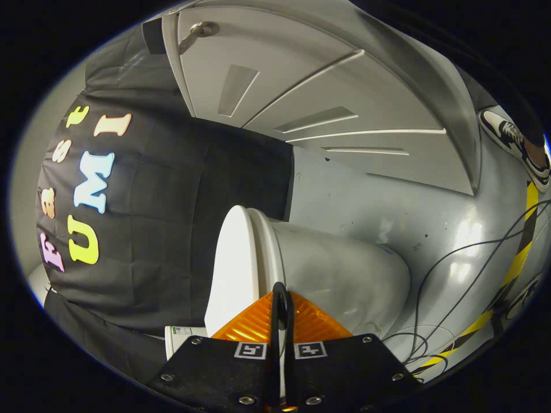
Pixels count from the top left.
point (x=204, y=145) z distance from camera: 90.9 centimetres
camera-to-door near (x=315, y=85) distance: 12.6 centimetres
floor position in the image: (x=430, y=223)
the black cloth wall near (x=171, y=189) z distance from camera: 85.5 centimetres
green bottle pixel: not in view
